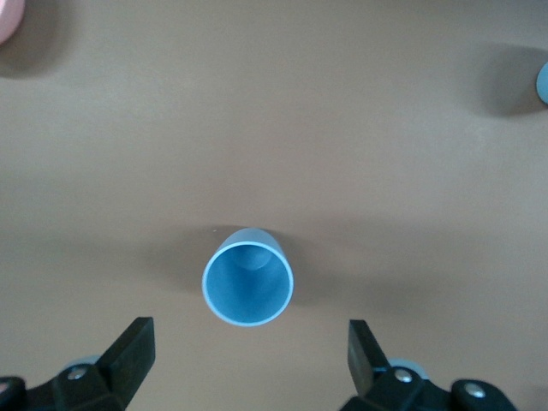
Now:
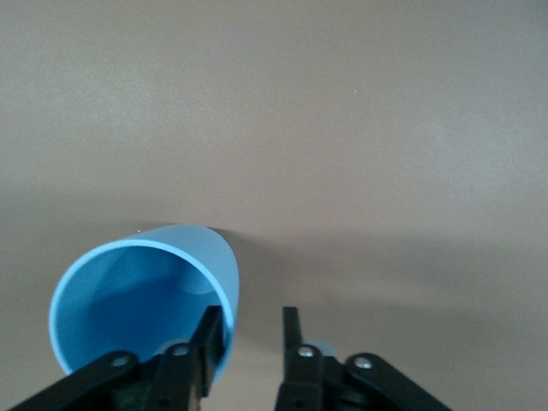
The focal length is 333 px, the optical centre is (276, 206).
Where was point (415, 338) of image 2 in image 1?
[385, 294]
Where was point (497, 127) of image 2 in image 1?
[436, 167]
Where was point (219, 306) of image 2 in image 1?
[283, 274]
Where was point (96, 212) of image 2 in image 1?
[188, 219]
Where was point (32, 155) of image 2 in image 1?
[147, 183]
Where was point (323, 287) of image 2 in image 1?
[330, 264]
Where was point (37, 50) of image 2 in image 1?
[153, 118]
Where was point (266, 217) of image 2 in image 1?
[296, 221]
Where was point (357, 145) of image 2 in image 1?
[352, 178]
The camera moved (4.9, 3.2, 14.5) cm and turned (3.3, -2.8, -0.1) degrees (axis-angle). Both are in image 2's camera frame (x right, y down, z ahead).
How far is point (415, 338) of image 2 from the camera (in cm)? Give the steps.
Same point in image 1: (385, 294)
Lens distortion: small
Without the rotation = (385, 294) rotated by (-3.3, 2.8, 0.1) degrees = (405, 317)
Shift in y = 317 - 338 = -21 px
Pixels from centre = 317 - 206 = 111 px
Depth = (focal length * move down - pixels from centre * move ahead) / shift = (333 * 3.2 - 111 * 14.5) / (-21) = (1065.6 - 1609.5) / (-21) = -543.9 / (-21) = 25.9 cm
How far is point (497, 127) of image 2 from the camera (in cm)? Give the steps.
Same point in image 1: (436, 167)
Lens distortion: small
Without the rotation = (436, 167) rotated by (-3.3, 2.8, 0.1) degrees = (456, 186)
Shift in y = 186 - 127 = 59 px
Pixels from centre = 186 - 206 = -20 px
Depth = (focal length * move down - pixels from centre * move ahead) / shift = (333 * 3.2 - (-20) * 14.5) / 59 = (1065.6 - (-290)) / 59 = 1355.6 / 59 = 23.0 cm
